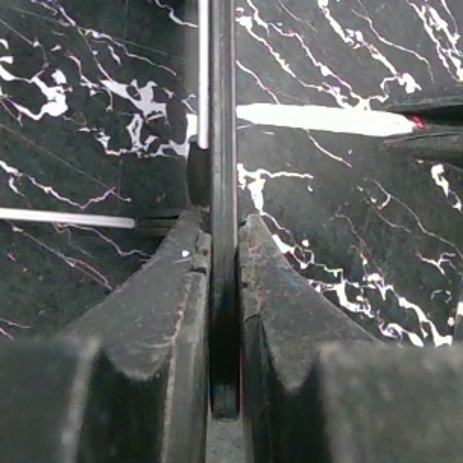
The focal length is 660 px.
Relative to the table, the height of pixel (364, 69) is 0 mm.
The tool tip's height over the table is 171 mm.
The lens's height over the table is 291 mm.
